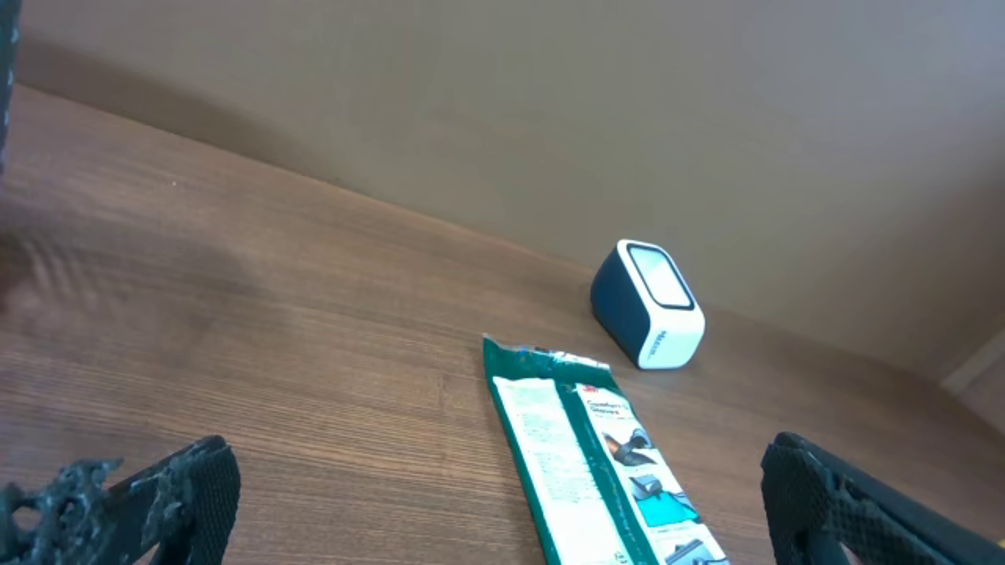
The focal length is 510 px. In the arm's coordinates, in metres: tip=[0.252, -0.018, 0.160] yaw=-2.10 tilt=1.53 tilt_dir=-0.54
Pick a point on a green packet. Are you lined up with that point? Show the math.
Green packet: at (616, 517)
Where the gripper would land if lowered vertically: below the picture
Error right in the picture ≈ 0.144 m
Error up in the picture ≈ 0.140 m
Picture right, in the arm's axes = (cos(yaw), sin(yaw)) = (cos(-2.10), sin(-2.10)) = (-0.505, -0.863)
Picture up, in the arm's axes = (-sin(yaw), cos(yaw)) = (0.863, -0.505)
Move = error right × picture right + error up × picture up = 0.144 × (-0.505, -0.863) + 0.140 × (0.863, -0.505) = (0.048, -0.195) m
New position = tip + move = (0.252, -0.018) + (0.048, -0.195) = (0.300, -0.213) m
Length of the move = √(0.048² + (-0.195)²) = 0.201 m
Lined up (within 0.02 m)? 0.201 ≥ 0.02, so no
